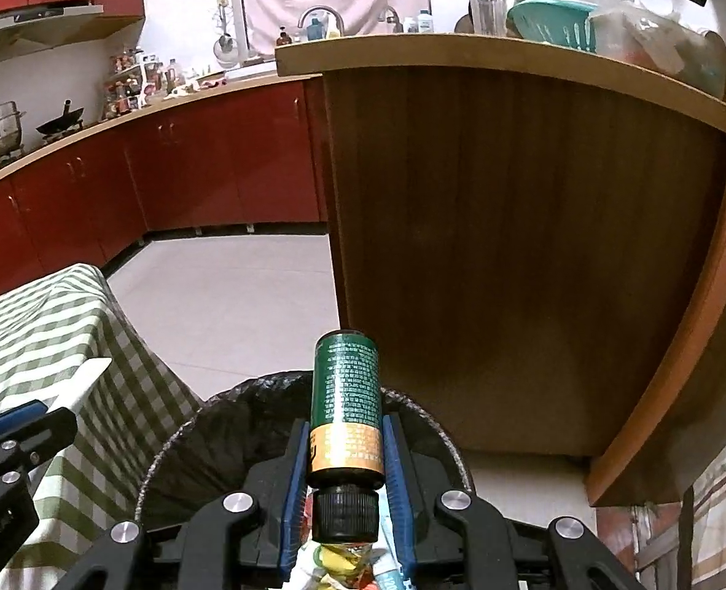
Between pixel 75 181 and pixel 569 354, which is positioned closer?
pixel 569 354

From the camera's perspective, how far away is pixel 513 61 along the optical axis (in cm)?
31.6

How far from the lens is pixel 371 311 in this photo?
569 mm

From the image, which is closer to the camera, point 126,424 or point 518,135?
point 126,424

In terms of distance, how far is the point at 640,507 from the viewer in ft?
1.92

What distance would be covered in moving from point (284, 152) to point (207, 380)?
3.387 ft

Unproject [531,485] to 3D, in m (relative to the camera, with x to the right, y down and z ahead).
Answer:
(0.378, 0.406, 0.693)

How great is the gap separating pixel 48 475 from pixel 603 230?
23.23 inches

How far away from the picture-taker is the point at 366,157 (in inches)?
17.19

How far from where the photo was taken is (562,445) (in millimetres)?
659

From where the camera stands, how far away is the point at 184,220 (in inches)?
73.00

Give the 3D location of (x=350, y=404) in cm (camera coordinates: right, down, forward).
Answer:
(-0.4, 3.3, 11.2)

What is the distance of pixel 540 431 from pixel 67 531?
0.74 metres

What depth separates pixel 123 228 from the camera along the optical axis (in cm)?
171.8

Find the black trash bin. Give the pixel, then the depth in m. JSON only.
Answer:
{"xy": [193, 447], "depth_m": 0.250}

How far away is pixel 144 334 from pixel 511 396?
1264mm

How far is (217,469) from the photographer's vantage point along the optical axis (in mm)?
268

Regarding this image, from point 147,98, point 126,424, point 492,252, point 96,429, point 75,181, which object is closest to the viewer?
point 96,429
